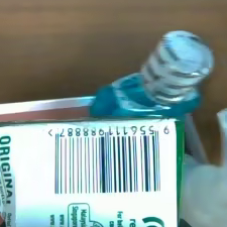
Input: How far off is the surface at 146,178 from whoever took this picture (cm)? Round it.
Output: 8
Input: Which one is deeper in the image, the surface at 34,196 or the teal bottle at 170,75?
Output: teal bottle at 170,75
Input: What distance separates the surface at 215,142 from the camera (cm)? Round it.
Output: 39
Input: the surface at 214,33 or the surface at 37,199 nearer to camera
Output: surface at 37,199
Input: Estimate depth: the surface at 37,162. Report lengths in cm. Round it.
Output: 8
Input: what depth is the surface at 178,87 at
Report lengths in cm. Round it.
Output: 19
